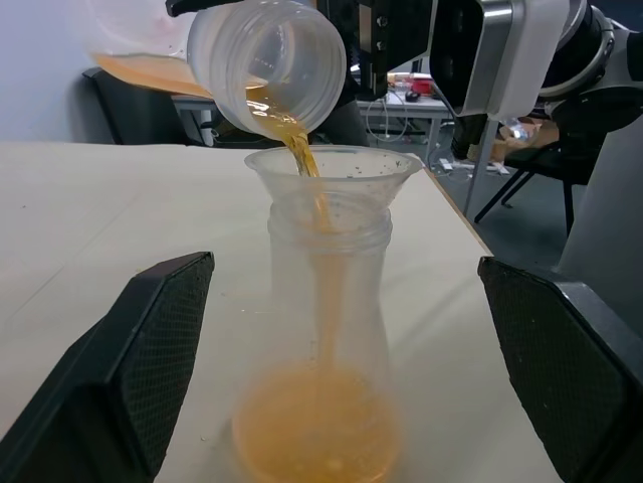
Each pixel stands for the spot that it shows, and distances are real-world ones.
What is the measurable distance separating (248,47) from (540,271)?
116 mm

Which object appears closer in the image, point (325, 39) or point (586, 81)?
point (325, 39)

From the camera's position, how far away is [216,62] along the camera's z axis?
0.139 metres

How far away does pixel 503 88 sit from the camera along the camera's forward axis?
132 mm

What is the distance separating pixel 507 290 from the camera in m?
0.087

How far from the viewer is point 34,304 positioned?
287mm

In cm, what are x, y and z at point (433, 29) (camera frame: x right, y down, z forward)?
(4.3, -8.1, 15.0)

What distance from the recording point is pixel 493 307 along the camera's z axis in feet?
0.311

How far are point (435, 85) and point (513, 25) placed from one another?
5.0cm

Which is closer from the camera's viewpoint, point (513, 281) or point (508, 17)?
point (513, 281)

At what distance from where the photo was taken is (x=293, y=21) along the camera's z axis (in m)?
0.140

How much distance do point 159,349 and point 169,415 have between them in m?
0.014

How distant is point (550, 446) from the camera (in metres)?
0.071

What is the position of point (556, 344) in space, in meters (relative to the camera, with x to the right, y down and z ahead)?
(0.041, 0.018, 0.069)

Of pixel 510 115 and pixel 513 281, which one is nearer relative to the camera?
pixel 513 281

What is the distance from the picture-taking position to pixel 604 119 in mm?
263

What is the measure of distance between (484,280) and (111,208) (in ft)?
1.433
